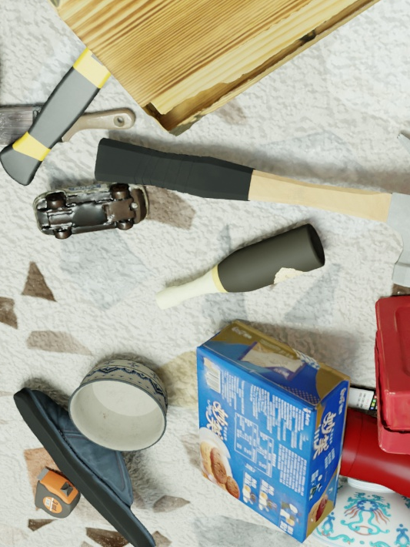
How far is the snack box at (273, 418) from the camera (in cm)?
78.1
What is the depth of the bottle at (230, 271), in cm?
72.6
